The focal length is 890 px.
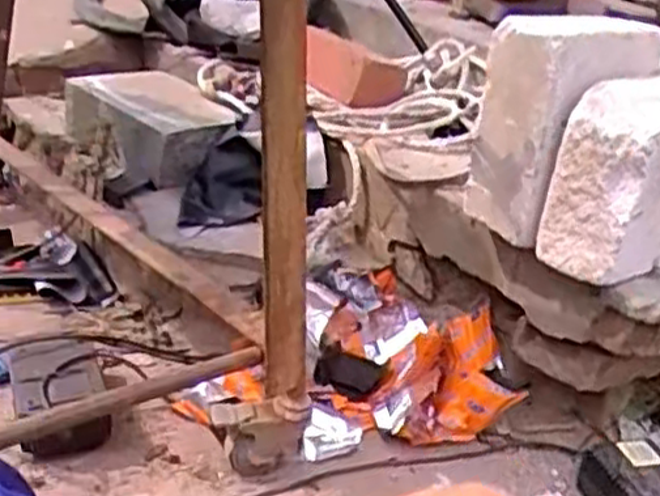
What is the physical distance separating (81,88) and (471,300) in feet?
2.16

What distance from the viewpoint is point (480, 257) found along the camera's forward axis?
1102 mm

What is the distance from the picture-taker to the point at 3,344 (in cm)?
103.2

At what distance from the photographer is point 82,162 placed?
4.276 ft

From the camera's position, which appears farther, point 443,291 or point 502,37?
point 443,291

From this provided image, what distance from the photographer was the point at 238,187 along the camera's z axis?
1278 millimetres

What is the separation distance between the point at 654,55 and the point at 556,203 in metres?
0.23

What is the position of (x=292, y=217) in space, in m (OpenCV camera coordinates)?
(-0.040, -0.032, 0.947)

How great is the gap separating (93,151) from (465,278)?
55.2 centimetres

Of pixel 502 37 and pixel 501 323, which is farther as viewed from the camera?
pixel 501 323

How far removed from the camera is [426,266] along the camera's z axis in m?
1.17

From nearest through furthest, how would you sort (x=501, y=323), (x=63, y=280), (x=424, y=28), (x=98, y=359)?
(x=98, y=359) → (x=501, y=323) → (x=63, y=280) → (x=424, y=28)

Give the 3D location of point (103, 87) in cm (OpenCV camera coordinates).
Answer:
(-32.6, -23.2, 128.7)

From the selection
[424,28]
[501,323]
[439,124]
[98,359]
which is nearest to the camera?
[98,359]

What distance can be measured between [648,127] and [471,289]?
334 mm

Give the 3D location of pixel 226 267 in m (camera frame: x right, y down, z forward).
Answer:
(-0.134, 0.025, 1.154)

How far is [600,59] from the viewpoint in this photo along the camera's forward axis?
938mm

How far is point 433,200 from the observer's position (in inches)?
43.96

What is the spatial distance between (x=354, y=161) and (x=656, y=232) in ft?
1.56

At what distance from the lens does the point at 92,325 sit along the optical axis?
1197mm

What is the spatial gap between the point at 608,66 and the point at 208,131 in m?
0.58

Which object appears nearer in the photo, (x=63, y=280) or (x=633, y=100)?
(x=633, y=100)

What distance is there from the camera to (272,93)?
0.86 metres
